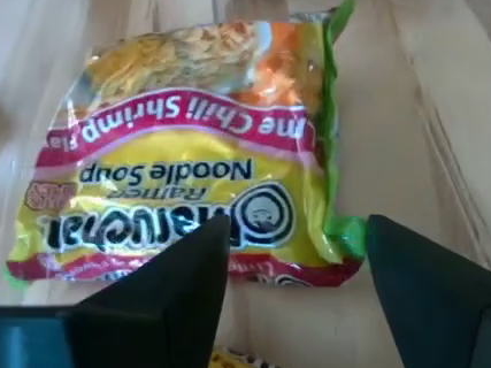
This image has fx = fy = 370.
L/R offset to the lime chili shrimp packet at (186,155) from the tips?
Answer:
With respect to the gripper tips, the lateral displacement of the lime chili shrimp packet at (186,155) is 39mm to the left.
